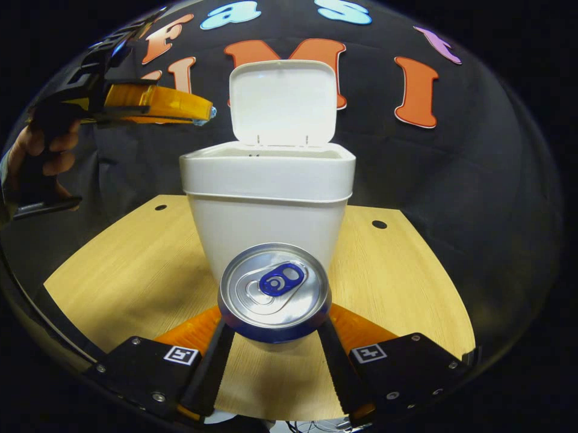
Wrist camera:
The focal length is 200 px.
the spot at (296, 300) camera distance - 95 millimeters
closer: the spot at (404, 238) or the spot at (303, 182) - The spot at (303, 182)
the spot at (368, 228) depth value - 554 millimeters
the spot at (277, 298) camera range - 95 millimeters
